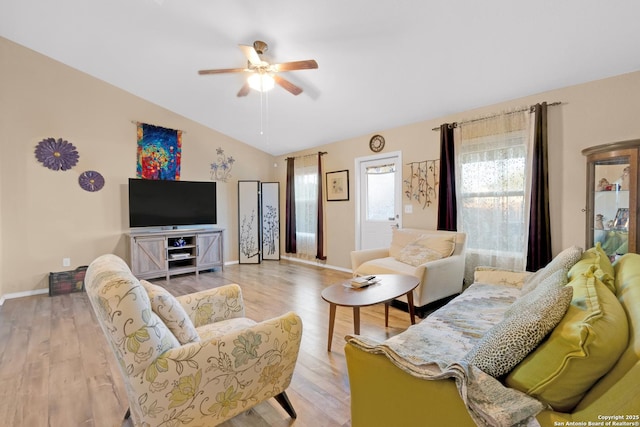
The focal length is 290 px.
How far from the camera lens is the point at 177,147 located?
5.14m

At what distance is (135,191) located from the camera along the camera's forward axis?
4.51 metres

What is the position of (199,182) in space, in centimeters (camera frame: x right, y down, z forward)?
(-211, -54, 517)

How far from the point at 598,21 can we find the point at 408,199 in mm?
2518

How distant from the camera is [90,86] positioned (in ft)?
14.1

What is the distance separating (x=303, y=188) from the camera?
5.91 m

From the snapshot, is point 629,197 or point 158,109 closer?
point 629,197

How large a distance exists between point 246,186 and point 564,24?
505 centimetres

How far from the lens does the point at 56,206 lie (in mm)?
4094

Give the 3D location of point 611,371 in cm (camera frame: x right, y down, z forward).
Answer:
(78, 42, 79)

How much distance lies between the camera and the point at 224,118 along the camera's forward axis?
505 centimetres

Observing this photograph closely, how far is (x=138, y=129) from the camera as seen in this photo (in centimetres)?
474

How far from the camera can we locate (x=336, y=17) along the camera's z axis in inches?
99.0

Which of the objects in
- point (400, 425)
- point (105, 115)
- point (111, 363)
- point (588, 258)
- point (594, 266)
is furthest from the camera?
point (105, 115)

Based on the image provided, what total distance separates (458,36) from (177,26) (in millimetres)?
2731

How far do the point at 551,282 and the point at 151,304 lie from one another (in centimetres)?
192

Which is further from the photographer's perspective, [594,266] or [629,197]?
[629,197]

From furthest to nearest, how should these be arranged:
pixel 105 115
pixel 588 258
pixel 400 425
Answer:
pixel 105 115 > pixel 588 258 > pixel 400 425

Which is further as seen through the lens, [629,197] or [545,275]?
[629,197]

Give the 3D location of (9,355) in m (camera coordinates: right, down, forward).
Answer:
(-2.44, 1.12, 2.31)

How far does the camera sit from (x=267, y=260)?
6.21 metres

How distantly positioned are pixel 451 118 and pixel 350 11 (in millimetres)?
1987

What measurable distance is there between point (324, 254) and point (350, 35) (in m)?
3.68
